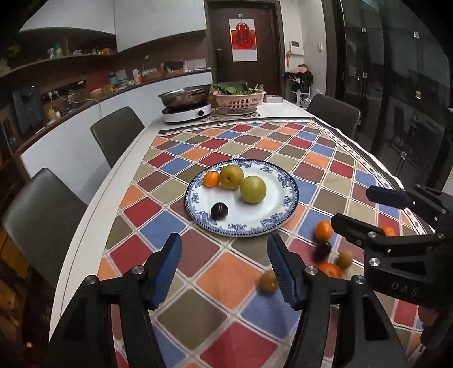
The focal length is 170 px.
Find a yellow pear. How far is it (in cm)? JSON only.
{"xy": [231, 176], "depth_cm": 32.6}
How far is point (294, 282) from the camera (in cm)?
6.5
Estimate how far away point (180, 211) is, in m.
0.323
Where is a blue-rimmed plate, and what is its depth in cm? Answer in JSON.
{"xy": [279, 211], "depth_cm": 28.6}
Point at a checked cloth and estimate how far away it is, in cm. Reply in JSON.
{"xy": [246, 147], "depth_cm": 49.5}
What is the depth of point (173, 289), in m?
0.207
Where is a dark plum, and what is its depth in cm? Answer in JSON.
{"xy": [219, 211], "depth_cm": 28.1}
